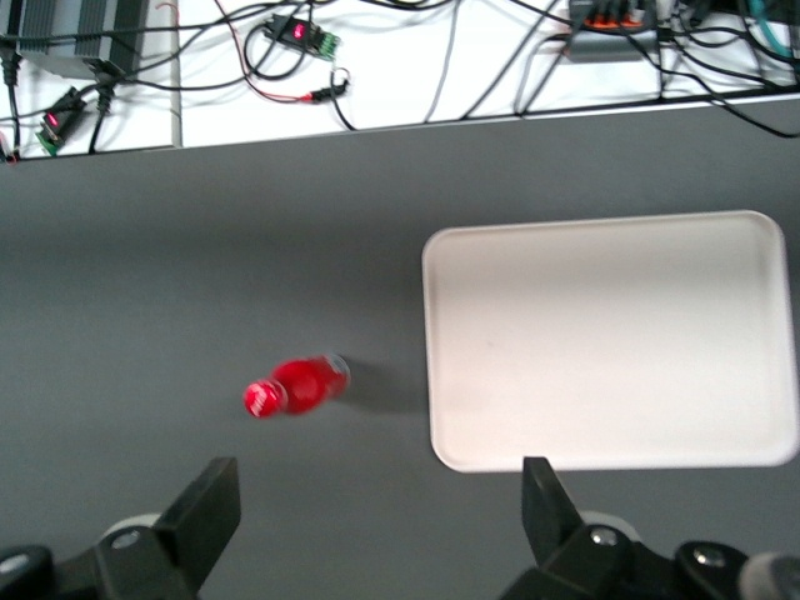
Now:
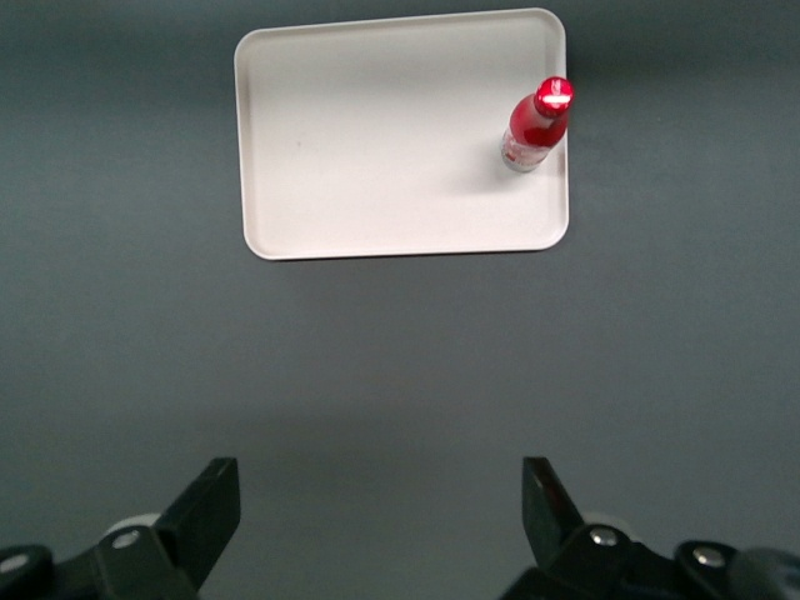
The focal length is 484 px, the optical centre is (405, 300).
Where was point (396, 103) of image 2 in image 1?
[597, 303]
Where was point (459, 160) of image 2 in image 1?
[667, 365]
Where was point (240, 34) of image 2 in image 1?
[430, 231]
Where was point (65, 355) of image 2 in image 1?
[221, 566]
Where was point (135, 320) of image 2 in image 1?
[302, 529]
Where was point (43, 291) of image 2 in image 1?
hidden
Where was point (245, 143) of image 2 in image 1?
[431, 341]
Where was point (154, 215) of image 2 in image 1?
[328, 415]
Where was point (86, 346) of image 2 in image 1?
[245, 557]
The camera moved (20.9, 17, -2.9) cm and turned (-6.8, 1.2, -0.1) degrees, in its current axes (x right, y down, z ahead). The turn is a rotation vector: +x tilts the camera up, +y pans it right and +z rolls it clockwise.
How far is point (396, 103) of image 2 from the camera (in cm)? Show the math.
In image 1: (597, 303)
Lens distortion: small
Without the rotation = (597, 303) rotated by (6.8, -1.2, 0.1) degrees = (587, 246)
Disparity in x = 587 - 396 = 191 px
Pixels from centre = 587 - 405 = 182 px
Depth = (focal length * move right - pixels from centre * move ahead) / disparity = (484 * 20.9 - 182 * (-2.9)) / 191 = (10115.6 - (-527.8)) / 191 = 10643.4 / 191 = 55.7 cm
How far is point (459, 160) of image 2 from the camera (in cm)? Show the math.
In image 1: (667, 365)
Lens distortion: small
Without the rotation = (667, 365) rotated by (6.8, -1.2, 0.1) degrees = (652, 307)
Disparity in x = 652 - 459 = 193 px
Pixels from centre = 652 - 405 = 247 px
Depth = (focal length * move right - pixels from centre * move ahead) / disparity = (484 * 20.9 - 247 * (-2.9)) / 193 = (10115.6 - (-716.3)) / 193 = 10831.9 / 193 = 56.1 cm
